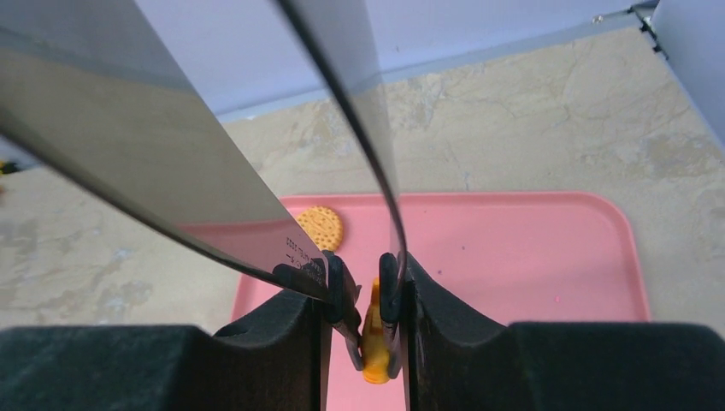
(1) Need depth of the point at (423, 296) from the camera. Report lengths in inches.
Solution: 3.5 inches
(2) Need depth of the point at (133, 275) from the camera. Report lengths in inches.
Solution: 14.0 inches
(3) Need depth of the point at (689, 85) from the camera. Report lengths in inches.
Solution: 13.7 inches
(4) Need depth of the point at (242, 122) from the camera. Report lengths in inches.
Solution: 16.2 inches
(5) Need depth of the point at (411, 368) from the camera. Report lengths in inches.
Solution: 3.2 inches
